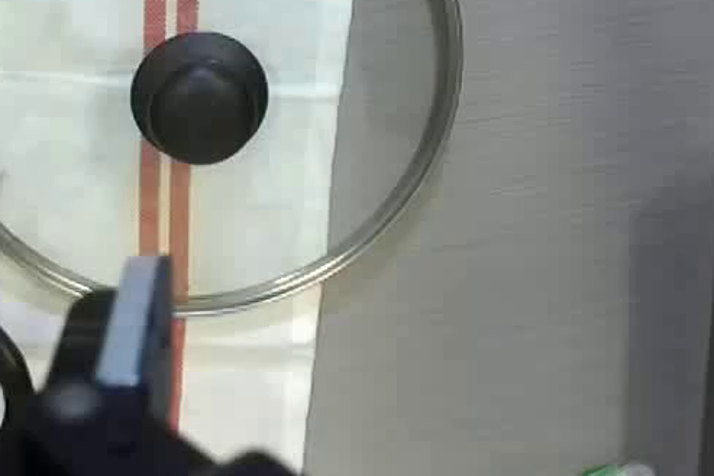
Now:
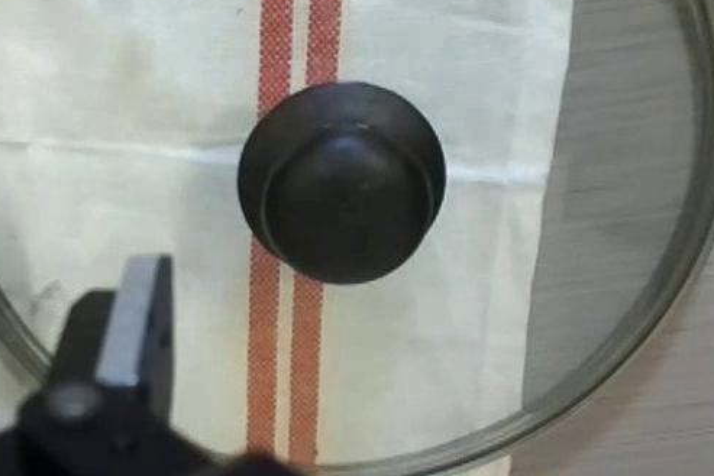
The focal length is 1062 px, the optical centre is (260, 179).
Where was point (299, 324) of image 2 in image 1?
[174, 196]
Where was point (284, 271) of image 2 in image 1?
[164, 159]
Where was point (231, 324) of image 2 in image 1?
[127, 198]
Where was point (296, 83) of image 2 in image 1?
[169, 31]
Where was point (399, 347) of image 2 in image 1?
[244, 211]
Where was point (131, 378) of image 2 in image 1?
on the gripper
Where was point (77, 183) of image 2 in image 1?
[18, 100]
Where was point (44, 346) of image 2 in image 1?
out of view
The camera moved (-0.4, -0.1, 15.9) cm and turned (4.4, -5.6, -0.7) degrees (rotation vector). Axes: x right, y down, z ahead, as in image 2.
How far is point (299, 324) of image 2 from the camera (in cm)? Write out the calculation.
In image 1: (174, 196)
Lens distortion: small
Corrected for the turn = (174, 196) rotated by (-4.4, 5.6, 0.7) degrees = (277, 277)
Disparity in y = 277 − 324 = -47 px
Pixels from centre = 277 − 179 = 98 px
Depth = (focal length × move down − pixels from centre × move ahead) ÷ disparity = (1062 × (-0.1) − 98 × 15.9) ÷ (-47) = (-106.2 − 1558.2) ÷ (-47) = -1664.4 ÷ (-47) = 35.4 cm
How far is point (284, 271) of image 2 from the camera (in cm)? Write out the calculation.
In image 1: (164, 159)
Lens distortion: small
Corrected for the turn = (164, 159) rotated by (-4.4, 5.6, 0.7) degrees = (268, 240)
Disparity in y = 240 − 271 = -31 px
Pixels from centre = 240 − 179 = 61 px
Depth = (focal length × move down − pixels from centre × move ahead) ÷ disparity = (1062 × (-0.1) − 61 × 15.9) ÷ (-31) = (-106.2 − 969.9) ÷ (-31) = -1076.1 ÷ (-31) = 34.7 cm
